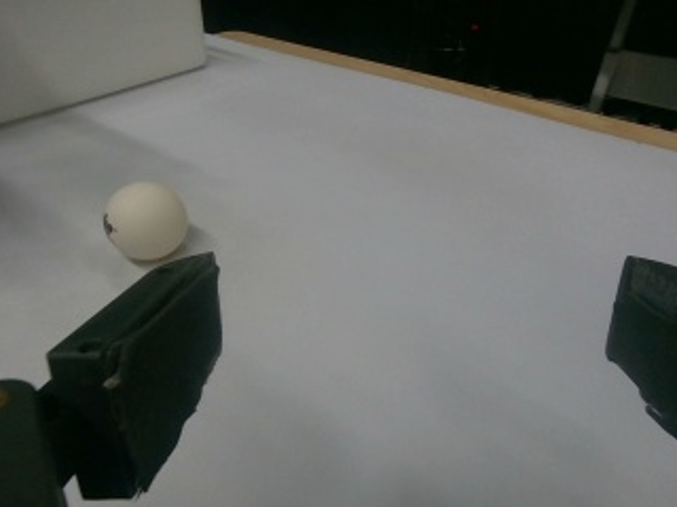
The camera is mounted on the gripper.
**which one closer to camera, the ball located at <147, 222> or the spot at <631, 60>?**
the ball located at <147, 222>

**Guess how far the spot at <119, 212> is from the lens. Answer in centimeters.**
22.6 cm

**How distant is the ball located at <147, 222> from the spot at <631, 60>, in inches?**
65.9 in

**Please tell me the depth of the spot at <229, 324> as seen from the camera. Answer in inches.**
8.4 in

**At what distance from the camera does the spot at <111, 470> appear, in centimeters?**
6.8 cm

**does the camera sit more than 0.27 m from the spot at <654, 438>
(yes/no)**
no

